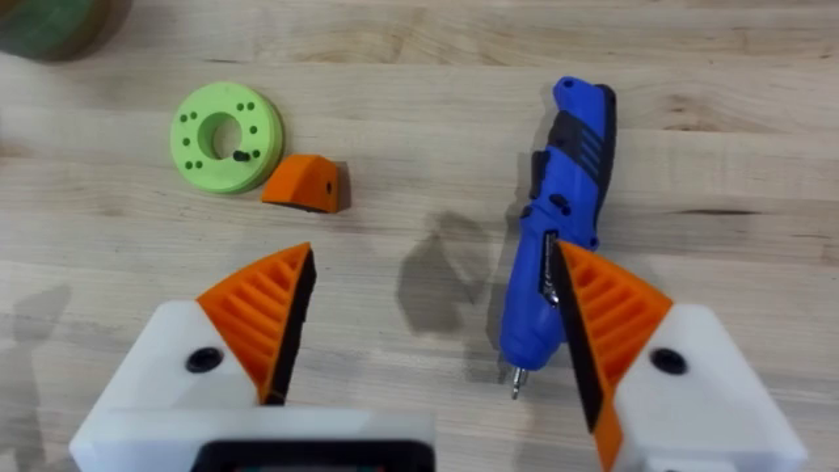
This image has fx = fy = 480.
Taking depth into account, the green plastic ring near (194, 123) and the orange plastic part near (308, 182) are 13.3 cm apart.
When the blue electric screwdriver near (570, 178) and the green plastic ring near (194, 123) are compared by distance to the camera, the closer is the blue electric screwdriver.
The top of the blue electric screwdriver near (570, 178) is 4.4 cm above the table.
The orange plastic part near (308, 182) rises 8.7 cm from the table.
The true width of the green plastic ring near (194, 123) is 9.1 cm.
